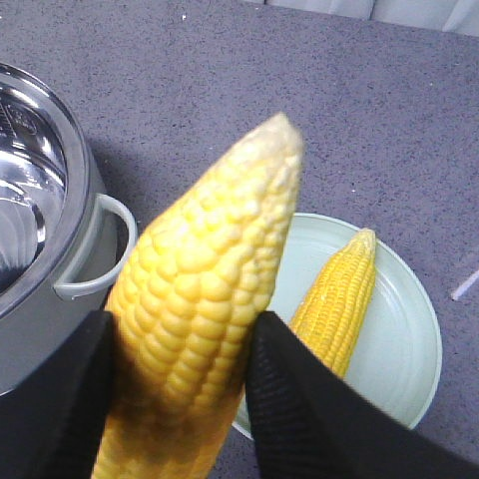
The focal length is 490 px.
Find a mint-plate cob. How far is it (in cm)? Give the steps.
Position in the image: (335, 300)
Endpoints: (310, 288), (367, 307)
Apparent span = √((367 - 310)² + (307 - 288)²) = 60 px
True span ≈ 4.4 cm
Distance from the camera = focal length · true span / apparent span = 490 · 4.4 / 60 = 35.9 cm
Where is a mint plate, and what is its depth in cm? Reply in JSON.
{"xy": [398, 340], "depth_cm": 38.6}
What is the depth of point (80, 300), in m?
0.356
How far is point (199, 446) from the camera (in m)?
0.118
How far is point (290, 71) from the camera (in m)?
0.554
